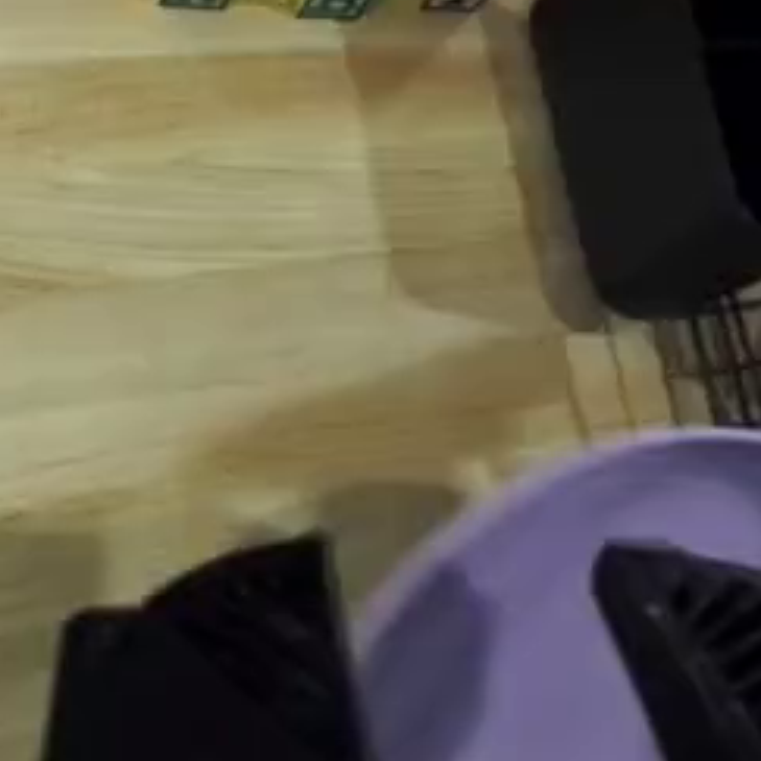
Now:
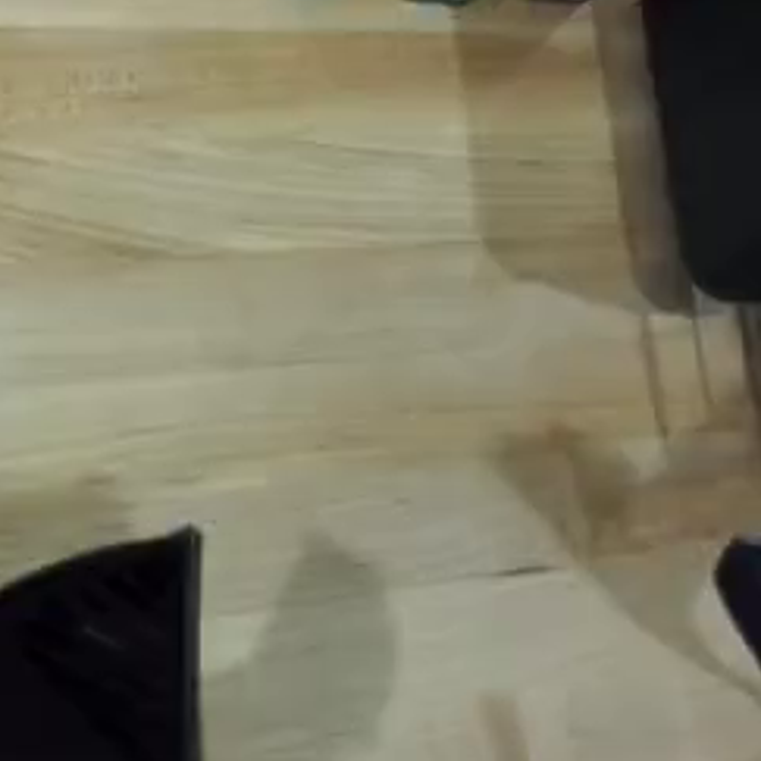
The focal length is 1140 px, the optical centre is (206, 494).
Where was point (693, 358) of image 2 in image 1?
[606, 357]
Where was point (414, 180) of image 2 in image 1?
[317, 197]
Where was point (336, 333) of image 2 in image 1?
[247, 354]
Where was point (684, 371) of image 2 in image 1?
[598, 370]
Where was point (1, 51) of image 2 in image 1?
out of view
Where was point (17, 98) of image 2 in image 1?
out of view
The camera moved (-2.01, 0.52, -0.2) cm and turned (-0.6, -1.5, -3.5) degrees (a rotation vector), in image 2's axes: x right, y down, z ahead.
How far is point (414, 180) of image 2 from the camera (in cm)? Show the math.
In image 1: (317, 197)
Lens distortion: small
Corrected for the turn = (317, 197) rotated by (0.6, 1.5, 3.5) degrees = (366, 192)
Disparity in x = 366 - 414 = -48 px
Pixels from centre = 366 - 206 = 160 px
Depth = (focal length * move right - pixels from centre * move ahead) / disparity = (1140 * (-2.01) - 160 * (-0.2)) / (-48) = (-2291.4 - (-32)) / (-48) = -2259.4 / (-48) = 47.1 cm
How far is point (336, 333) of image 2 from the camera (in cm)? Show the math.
In image 1: (247, 354)
Lens distortion: small
Corrected for the turn = (247, 354) rotated by (0.6, 1.5, 3.5) degrees = (286, 345)
Disparity in x = 286 - 336 = -50 px
Pixels from centre = 286 - 206 = 80 px
Depth = (focal length * move right - pixels from centre * move ahead) / disparity = (1140 * (-2.01) - 80 * (-0.2)) / (-50) = (-2291.4 - (-16)) / (-50) = -2275.4 / (-50) = 45.5 cm
